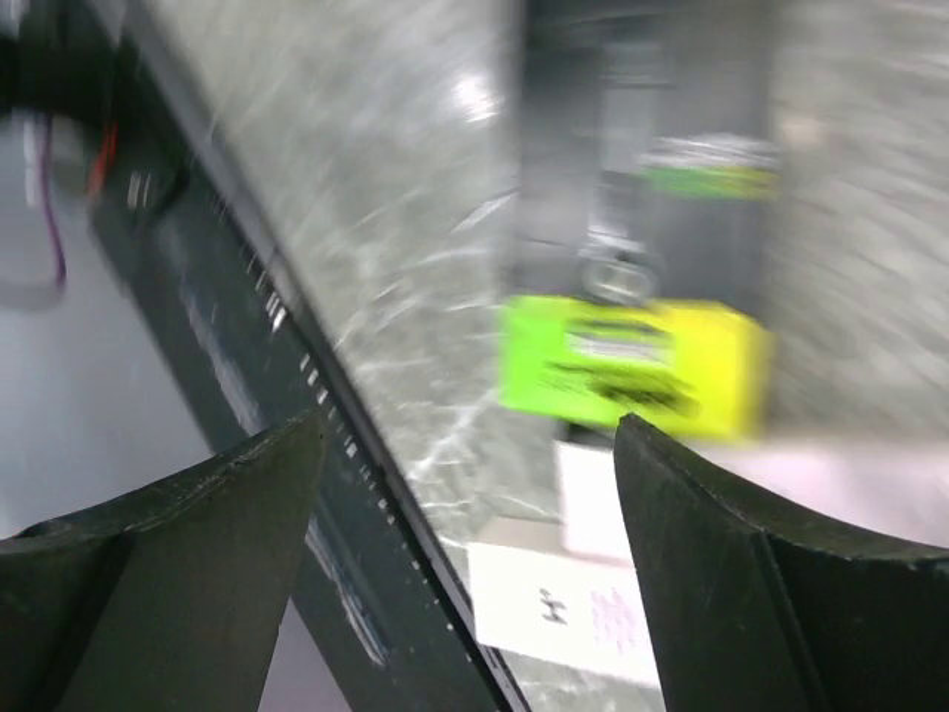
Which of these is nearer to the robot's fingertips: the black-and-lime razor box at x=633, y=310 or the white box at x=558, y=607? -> the black-and-lime razor box
